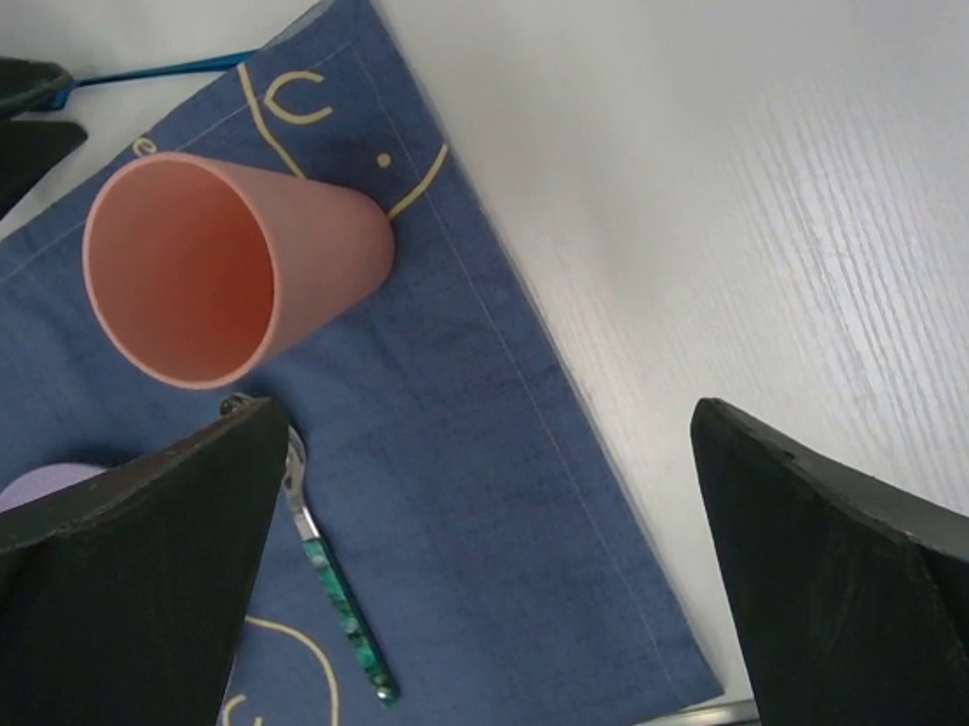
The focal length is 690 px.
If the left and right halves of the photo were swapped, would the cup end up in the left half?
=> no
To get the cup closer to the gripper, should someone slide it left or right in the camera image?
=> right
